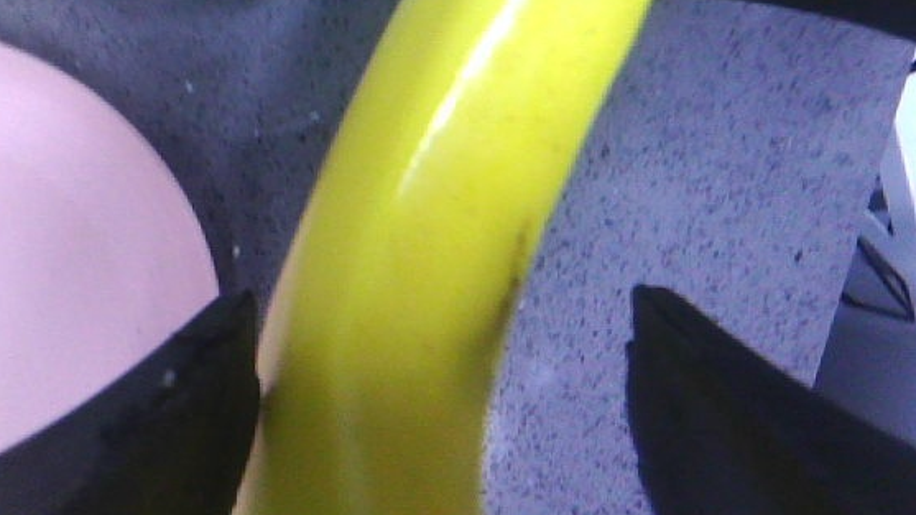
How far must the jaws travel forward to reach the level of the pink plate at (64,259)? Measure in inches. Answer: about 5.1 inches
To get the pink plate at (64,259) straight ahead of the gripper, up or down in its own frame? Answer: down
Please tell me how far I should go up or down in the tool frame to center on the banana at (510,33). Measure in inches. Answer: 1.9 inches up
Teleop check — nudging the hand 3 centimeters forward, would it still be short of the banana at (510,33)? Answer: no
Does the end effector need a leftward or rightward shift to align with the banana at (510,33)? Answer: right
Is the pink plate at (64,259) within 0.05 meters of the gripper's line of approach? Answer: no
